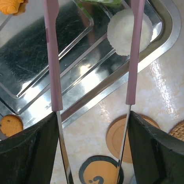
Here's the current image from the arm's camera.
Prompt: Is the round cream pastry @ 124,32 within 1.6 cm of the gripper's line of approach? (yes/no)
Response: No

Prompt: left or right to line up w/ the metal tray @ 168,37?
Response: Right

